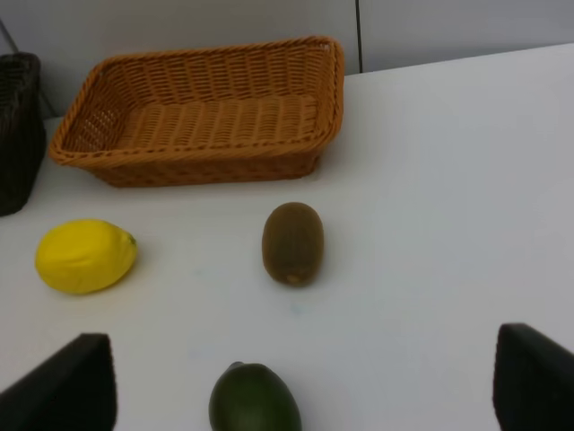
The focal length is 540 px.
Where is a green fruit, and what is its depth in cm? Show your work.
Position in the image: (256, 402)
Edge pixels: (211, 396), (292, 396)
Span in pixels = 292 - 211 = 81 px
Actual span: about 5.4 cm
Depth = focal length * actual span / span in pixels = 540 * 5.4 / 81 = 36.0 cm
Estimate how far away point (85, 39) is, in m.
0.65
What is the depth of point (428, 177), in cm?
52.4
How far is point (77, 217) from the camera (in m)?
0.56
